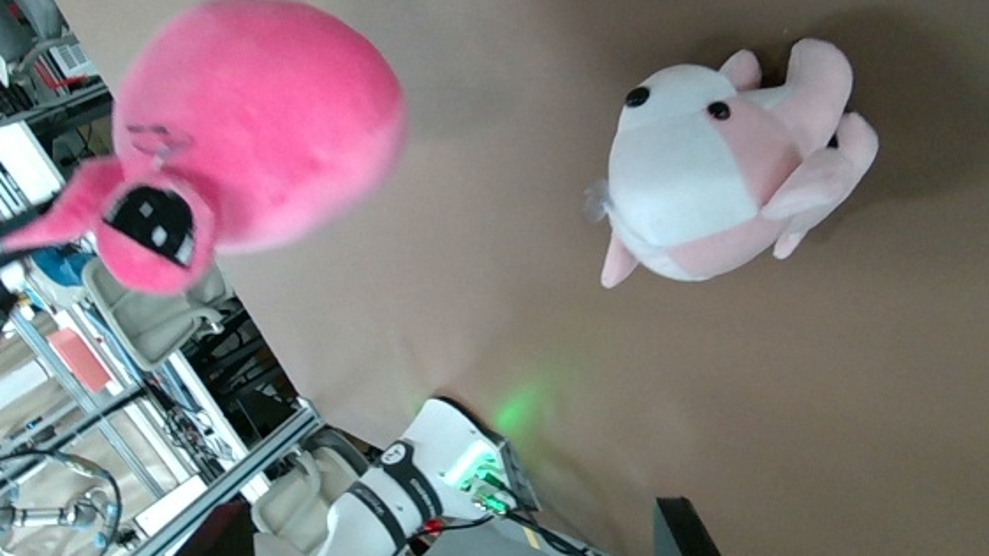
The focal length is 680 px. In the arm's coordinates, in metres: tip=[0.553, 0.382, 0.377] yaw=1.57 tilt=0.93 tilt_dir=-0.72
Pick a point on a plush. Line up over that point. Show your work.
Plush: pixel (729, 168)
Going straight down, the gripper lands at: (922, 13)
Error right in the picture ≈ -0.035 m
Error up in the picture ≈ -0.042 m
Picture right, in the arm's axes = (cos(yaw), sin(yaw)) = (cos(1.57), sin(1.57)) = (0.001, 1.000)
Picture up, in the arm's axes = (-sin(yaw), cos(yaw)) = (-1.000, 0.001)
Move = error right × picture right + error up × picture up = -0.035 × (0.001, 1.000) + (-0.042) × (-1.000, 0.001) = (0.042, -0.035) m
Target = tip + move = (0.553, 0.382) + (0.042, -0.035) = (0.595, 0.347) m
Length of the move = √(0.042² + (-0.035)²) = 0.055 m
Lined up already (within 0.02 m)? 0.055 ≥ 0.02, so no
